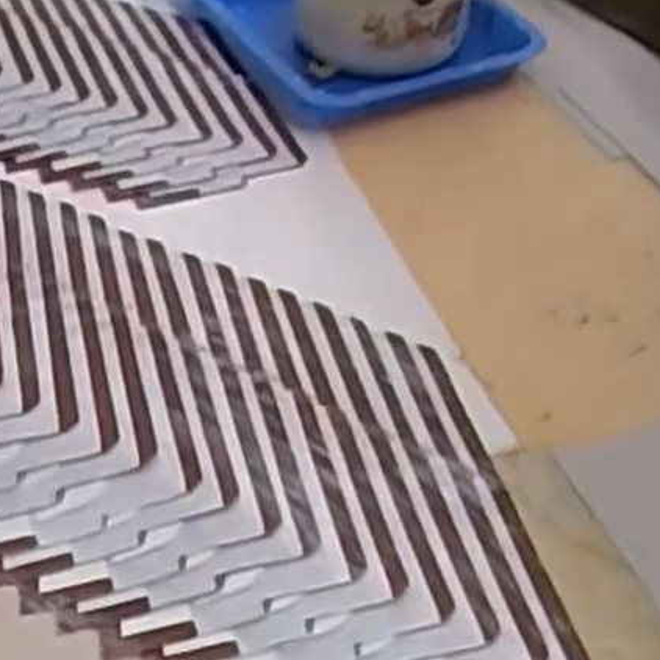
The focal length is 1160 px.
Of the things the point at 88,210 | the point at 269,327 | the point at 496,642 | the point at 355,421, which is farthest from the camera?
the point at 88,210

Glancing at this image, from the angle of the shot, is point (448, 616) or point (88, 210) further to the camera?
point (88, 210)

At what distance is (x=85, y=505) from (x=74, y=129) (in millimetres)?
341

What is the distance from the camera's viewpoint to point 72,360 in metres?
0.66

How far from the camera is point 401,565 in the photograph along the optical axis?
1.849 ft

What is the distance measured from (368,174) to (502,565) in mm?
381

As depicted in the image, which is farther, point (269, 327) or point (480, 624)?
point (269, 327)

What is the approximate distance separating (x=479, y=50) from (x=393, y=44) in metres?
0.07

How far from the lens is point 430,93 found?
2.777 ft

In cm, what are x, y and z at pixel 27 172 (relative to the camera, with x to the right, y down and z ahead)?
(-20.9, -10.8, 79.5)

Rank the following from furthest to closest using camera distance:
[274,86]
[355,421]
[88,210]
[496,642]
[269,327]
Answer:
1. [274,86]
2. [88,210]
3. [269,327]
4. [355,421]
5. [496,642]

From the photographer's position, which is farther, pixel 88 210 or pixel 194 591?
pixel 88 210

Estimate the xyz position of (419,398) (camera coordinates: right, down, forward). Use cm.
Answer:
(5.1, 3.8, 65.9)

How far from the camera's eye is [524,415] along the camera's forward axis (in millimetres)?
691

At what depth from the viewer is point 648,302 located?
0.71m

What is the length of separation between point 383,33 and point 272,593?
45.7 centimetres

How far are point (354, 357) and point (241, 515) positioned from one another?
0.13 metres

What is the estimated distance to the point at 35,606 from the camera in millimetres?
549

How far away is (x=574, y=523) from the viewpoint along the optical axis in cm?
58.4

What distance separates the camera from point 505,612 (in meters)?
0.55

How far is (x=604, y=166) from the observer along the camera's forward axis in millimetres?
806

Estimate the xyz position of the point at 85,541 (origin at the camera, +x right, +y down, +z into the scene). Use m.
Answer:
(-0.118, 0.102, 0.568)

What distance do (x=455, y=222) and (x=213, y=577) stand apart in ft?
1.22
